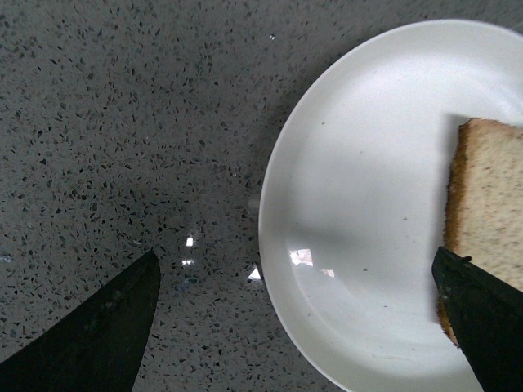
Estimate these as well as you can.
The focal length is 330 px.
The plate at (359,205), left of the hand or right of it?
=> right
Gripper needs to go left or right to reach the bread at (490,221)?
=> right
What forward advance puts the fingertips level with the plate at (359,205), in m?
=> approx. 0.059 m
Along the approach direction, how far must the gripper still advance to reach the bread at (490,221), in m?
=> approx. 0.050 m
